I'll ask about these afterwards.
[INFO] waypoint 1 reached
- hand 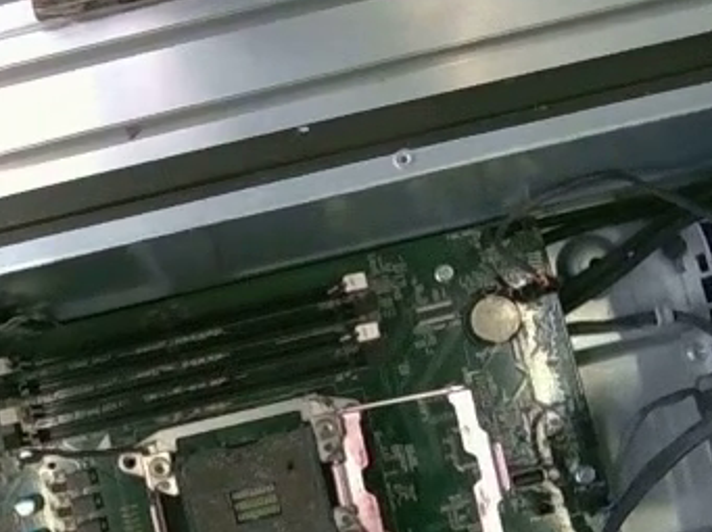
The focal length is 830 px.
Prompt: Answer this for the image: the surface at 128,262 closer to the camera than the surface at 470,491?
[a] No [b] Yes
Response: [b]

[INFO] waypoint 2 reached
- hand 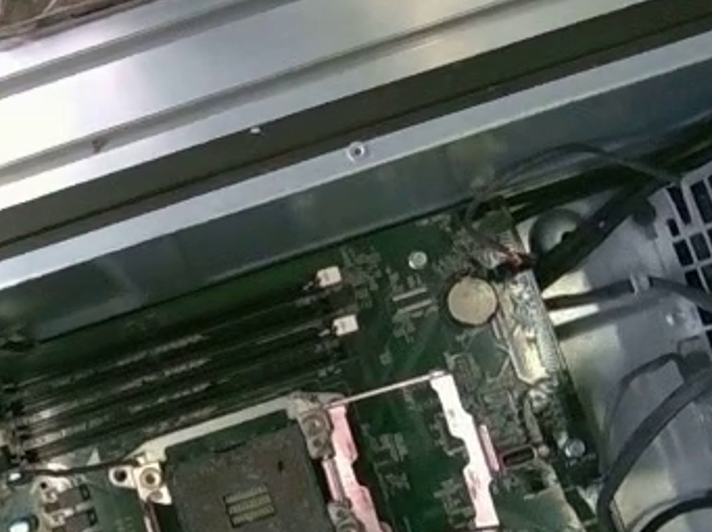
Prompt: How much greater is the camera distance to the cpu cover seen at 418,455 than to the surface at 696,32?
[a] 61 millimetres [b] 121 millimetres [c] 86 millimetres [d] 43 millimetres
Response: [b]

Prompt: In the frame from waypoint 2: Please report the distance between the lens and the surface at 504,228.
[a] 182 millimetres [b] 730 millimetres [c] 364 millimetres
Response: [c]

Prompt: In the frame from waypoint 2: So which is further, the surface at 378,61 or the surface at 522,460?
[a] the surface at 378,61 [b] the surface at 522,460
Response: [a]

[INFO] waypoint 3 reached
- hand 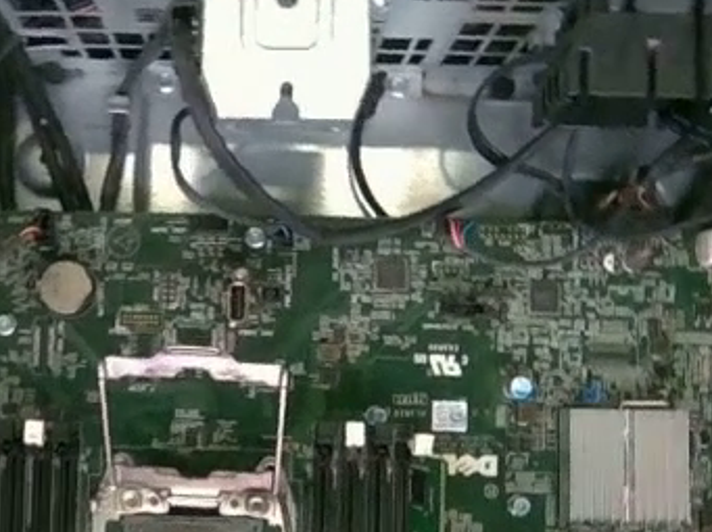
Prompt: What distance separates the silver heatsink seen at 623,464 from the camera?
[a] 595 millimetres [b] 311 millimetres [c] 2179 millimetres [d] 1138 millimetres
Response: [b]

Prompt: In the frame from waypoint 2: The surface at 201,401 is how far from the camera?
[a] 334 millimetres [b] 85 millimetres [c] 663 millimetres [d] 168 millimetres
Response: [a]

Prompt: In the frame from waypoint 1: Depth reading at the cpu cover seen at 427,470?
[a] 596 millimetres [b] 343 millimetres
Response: [b]

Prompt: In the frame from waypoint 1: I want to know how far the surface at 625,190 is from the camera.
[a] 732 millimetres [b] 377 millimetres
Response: [b]

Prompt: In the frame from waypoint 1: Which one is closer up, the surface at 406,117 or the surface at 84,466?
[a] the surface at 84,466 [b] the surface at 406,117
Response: [b]

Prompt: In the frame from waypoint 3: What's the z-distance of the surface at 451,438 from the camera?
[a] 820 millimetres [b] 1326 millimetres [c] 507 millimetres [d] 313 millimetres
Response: [d]

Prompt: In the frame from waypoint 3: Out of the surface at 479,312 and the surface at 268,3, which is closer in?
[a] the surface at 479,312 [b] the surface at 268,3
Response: [b]

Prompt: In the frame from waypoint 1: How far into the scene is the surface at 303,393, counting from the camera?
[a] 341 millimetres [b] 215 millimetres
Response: [a]

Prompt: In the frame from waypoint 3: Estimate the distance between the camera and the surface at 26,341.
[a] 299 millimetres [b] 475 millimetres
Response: [a]

